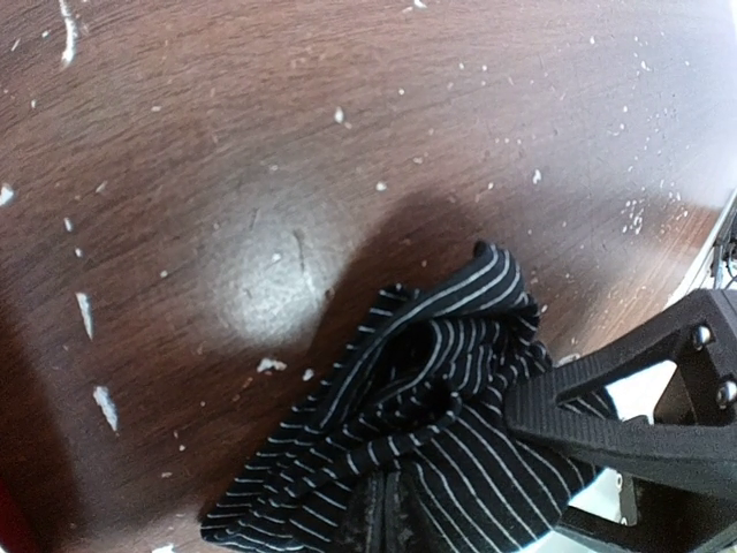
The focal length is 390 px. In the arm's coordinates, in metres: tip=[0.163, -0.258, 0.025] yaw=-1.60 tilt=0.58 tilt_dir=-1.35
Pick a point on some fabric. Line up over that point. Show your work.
Fabric: pixel (397, 460)
Where the gripper would land: (347, 445)
Offset right in the picture ≈ 0.004 m
Offset up in the picture ≈ 0.010 m, after correcting for the viewing angle (in raw pixels, the point is below the landing spot)
Picture right, in the arm's axes = (cos(yaw), sin(yaw)) = (cos(-1.60), sin(-1.60)) = (-0.029, -1.000)
Picture up, in the arm's axes = (-sin(yaw), cos(yaw)) = (1.000, -0.029)
Move = offset right · picture right + offset up · picture up = 0.004 · (-0.029, -1.000) + 0.010 · (1.000, -0.029) = (0.010, -0.004) m
Goal = tip + move = (0.163, -0.258) + (0.010, -0.004) = (0.173, -0.262) m
Length of the move = √(0.010² + (-0.004)²) = 0.011 m
Lined up already (within 0.02 m)? 0.011 < 0.02, so yes
